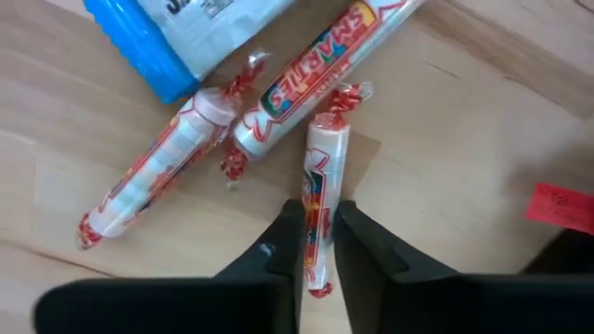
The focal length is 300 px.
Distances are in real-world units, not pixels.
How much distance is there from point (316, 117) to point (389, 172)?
31 mm

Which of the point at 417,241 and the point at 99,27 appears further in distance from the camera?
the point at 417,241

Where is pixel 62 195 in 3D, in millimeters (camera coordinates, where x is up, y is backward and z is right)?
(-10, -92, -72)

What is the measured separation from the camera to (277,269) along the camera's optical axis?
0.199ft

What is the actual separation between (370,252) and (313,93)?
4.0cm

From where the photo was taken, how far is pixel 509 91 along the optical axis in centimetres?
8.4

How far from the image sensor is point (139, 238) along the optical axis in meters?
0.100

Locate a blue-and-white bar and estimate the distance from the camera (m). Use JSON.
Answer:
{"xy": [176, 27], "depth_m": 0.060}

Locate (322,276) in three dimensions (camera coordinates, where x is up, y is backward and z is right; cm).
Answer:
(-3.7, -10.0, 0.9)

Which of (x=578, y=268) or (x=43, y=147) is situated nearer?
(x=43, y=147)

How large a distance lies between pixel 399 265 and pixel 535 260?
8.5 cm

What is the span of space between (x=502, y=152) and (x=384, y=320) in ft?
0.214

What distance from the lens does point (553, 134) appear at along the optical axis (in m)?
0.090

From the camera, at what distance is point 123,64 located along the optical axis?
77 mm

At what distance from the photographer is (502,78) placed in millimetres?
82

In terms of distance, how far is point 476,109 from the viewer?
8.6 centimetres

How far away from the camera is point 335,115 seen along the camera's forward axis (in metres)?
0.081

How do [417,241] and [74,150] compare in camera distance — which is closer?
[74,150]
